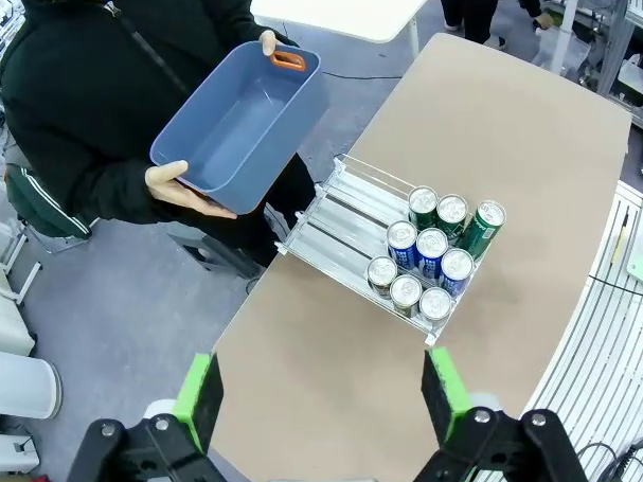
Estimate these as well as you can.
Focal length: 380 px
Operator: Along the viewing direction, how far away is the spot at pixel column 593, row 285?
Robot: 0.734 metres
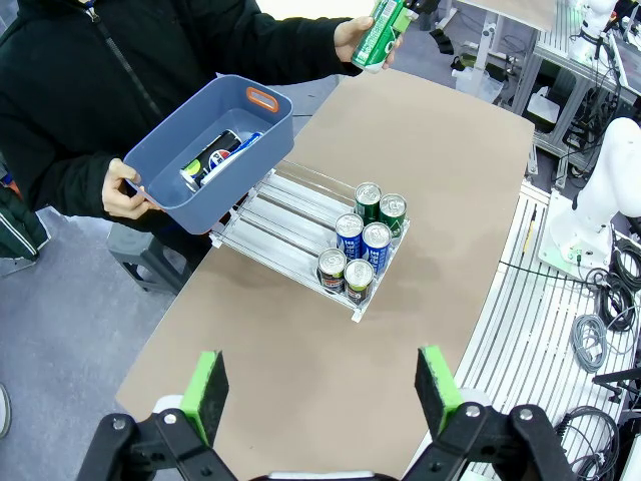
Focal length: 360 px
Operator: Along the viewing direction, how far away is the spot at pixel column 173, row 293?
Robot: 1.708 metres
